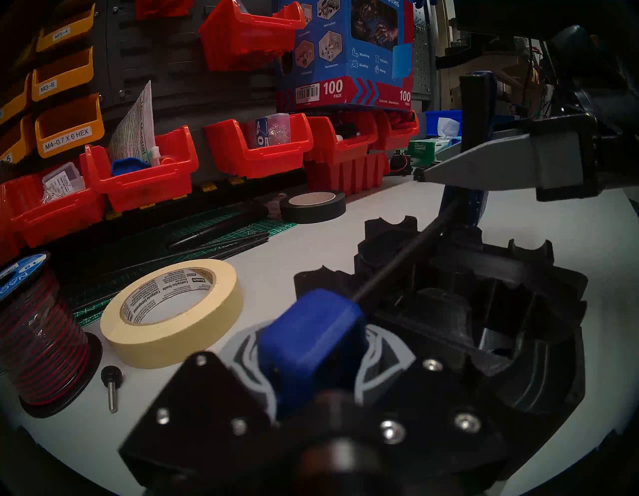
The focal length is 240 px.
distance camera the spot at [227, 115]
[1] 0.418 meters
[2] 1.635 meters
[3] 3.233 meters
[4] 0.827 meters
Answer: 1
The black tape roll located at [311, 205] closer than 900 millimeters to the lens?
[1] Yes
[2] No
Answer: 1
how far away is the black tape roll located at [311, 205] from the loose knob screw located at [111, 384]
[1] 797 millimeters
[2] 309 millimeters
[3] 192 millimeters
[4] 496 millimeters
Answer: 2
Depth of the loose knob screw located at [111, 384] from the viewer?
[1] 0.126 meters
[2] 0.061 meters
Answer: 1
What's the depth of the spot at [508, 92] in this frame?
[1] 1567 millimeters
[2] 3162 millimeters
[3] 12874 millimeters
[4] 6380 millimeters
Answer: 1
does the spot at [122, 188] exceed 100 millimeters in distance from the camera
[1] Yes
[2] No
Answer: 1
